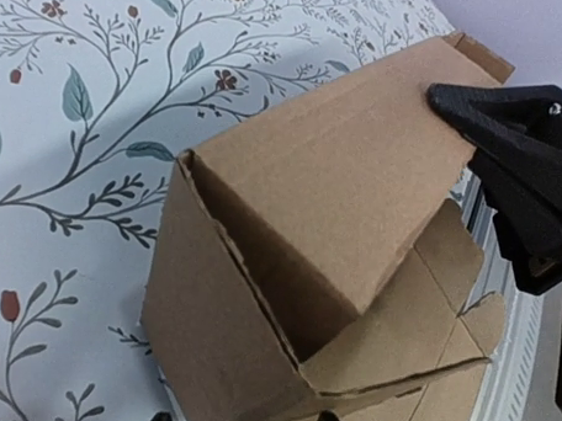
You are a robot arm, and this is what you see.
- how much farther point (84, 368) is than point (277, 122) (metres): 0.03
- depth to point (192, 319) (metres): 0.11
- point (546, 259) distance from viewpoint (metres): 0.16
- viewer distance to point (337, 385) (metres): 0.20
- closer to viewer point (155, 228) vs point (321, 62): point (155, 228)
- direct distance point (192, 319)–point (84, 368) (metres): 0.06
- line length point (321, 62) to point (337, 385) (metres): 0.22
